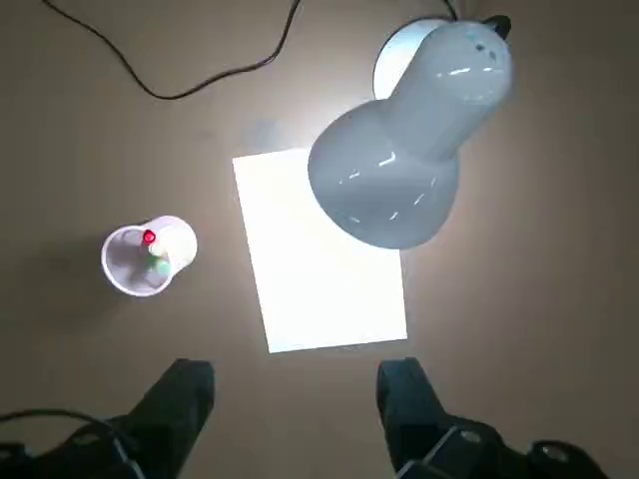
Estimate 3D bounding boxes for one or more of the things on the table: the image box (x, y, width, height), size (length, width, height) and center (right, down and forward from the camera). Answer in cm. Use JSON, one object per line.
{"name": "gray desk lamp", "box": [309, 19, 203, 229], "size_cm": [23.2, 9.8, 34.0], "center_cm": [6.3, -13.1, 34.4]}

